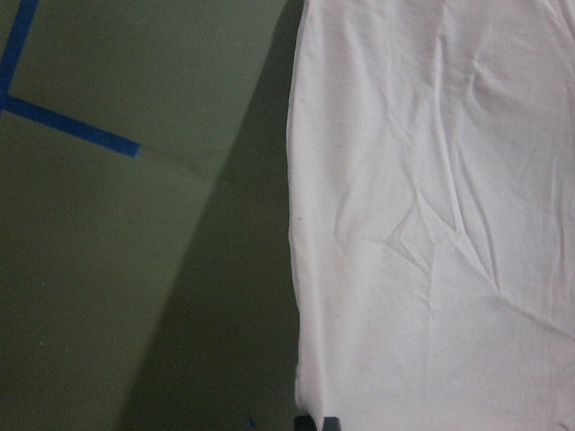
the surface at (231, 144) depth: 27.6 centimeters
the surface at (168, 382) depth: 28.6 centimeters
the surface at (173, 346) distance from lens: 28.4 centimeters
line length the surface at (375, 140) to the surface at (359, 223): 5.6 centimeters
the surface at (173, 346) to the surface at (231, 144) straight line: 14.2 centimeters
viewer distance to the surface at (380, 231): 28.0 centimeters
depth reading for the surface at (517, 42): 28.2 centimeters
